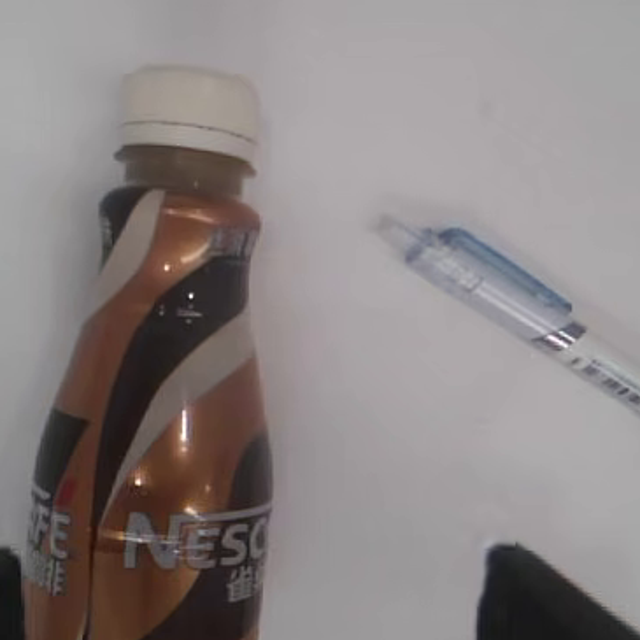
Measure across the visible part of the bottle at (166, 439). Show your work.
Real size ≈ 5.1 cm
Opposite edges: (44, 428), (268, 449)
Apparent size = sqrt((268 - 44)^2 + (449 - 428)^2) = 225 px
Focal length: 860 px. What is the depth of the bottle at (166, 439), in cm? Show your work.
Distance = focal length * real size / apparent size = 860 * 5.1 / 225 = 19.5 cm
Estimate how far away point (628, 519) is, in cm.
25.8
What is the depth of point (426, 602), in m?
0.26
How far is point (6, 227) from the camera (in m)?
0.22
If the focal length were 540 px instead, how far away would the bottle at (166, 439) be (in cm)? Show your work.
Distance = focal length * real size / apparent size = 540 * 5.1 / 225 = 12.2 cm
